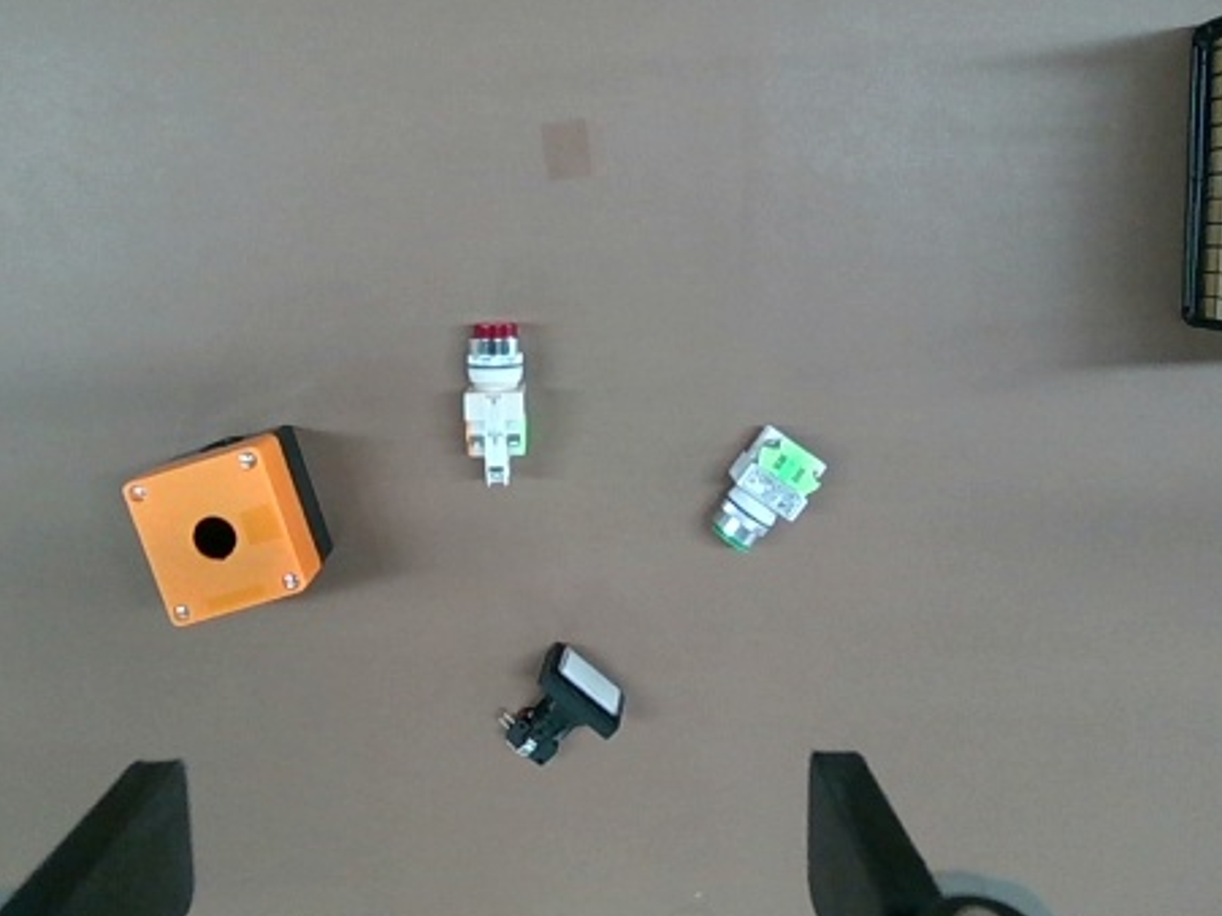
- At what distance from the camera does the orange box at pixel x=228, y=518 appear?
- I'd estimate 20.2 in.
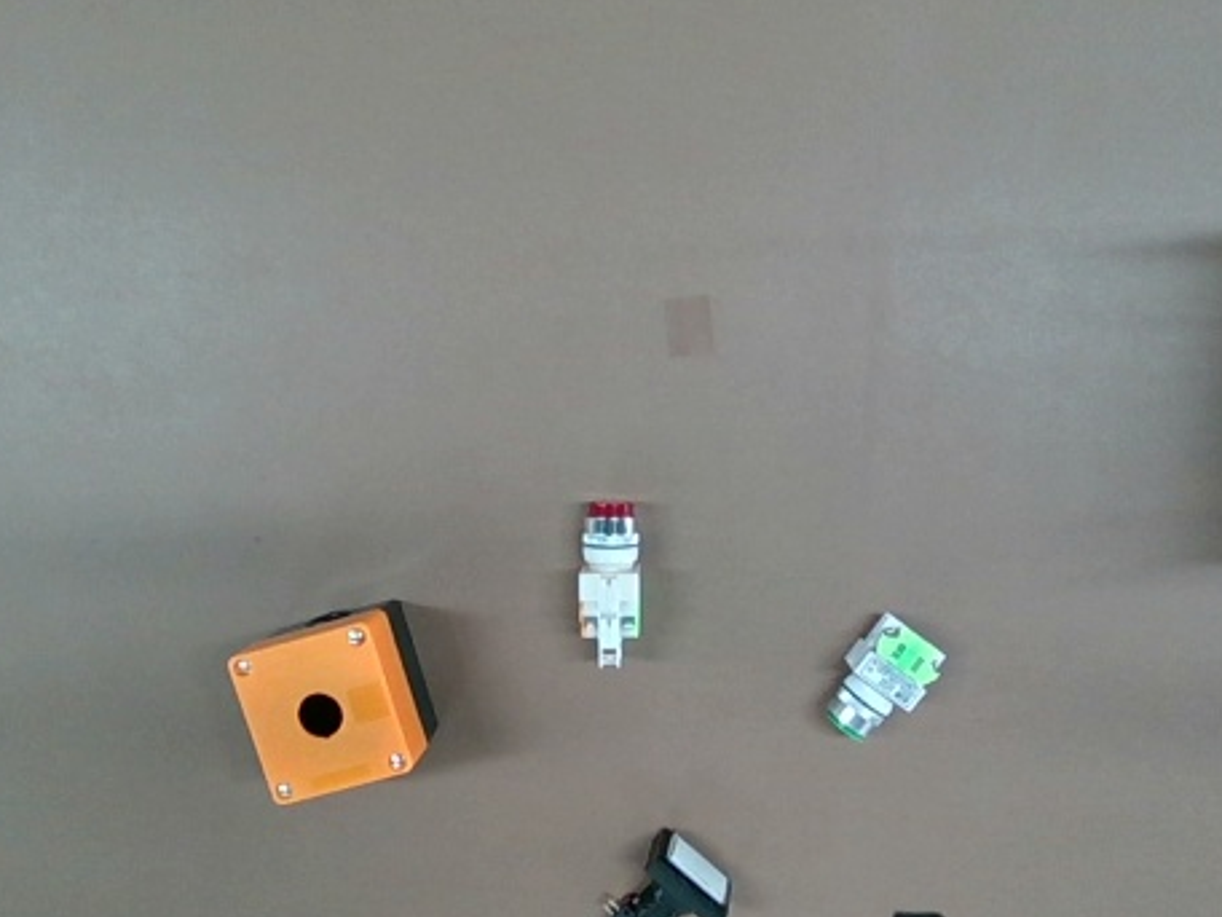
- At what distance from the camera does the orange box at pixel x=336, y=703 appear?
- I'd estimate 20.2 in.
